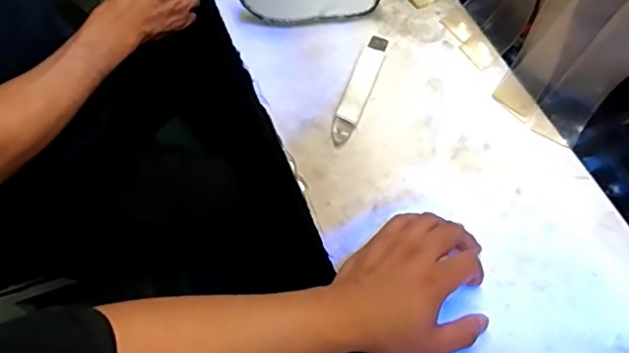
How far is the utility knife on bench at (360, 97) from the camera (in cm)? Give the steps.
Opposite edges: (380, 37), (335, 145)
True size ≈ 13.6 cm
Apparent size = √((380 - 335)² + (145 - 37)²) = 117 px
Focal length ≈ 570 px
Depth = focal length · true size / apparent size = 570 · 13.6 / 117 = 66.3 cm
